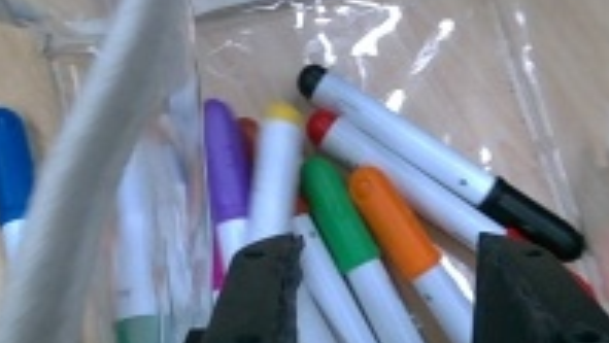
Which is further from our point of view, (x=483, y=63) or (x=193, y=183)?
(x=483, y=63)

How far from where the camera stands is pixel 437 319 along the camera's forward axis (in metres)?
0.254

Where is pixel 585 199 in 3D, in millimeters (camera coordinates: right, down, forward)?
(123, 12, 287)

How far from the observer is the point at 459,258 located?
0.271m

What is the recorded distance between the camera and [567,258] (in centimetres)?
26.6

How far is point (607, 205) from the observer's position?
0.944 feet

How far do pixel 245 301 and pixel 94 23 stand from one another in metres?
0.228

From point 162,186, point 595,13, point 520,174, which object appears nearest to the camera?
point 162,186

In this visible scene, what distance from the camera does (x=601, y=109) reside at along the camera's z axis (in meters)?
0.303

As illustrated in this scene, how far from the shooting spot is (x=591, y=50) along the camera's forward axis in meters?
0.313

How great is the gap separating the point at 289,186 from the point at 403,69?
0.085 metres

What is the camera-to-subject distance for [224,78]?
0.947 ft

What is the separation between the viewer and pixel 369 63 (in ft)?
0.979

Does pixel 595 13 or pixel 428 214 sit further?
pixel 595 13

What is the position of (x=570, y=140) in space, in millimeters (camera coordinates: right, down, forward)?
(118, -13, 296)

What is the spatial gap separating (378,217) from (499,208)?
5.1 centimetres

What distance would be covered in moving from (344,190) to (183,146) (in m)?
0.064

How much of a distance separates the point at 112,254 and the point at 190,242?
32 mm

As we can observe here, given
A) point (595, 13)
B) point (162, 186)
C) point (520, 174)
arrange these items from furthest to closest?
point (595, 13), point (520, 174), point (162, 186)

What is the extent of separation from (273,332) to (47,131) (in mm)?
221

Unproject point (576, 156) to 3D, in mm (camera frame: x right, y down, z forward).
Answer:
(121, -7, 294)

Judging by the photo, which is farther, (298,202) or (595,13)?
(595,13)

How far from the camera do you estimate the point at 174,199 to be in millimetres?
254
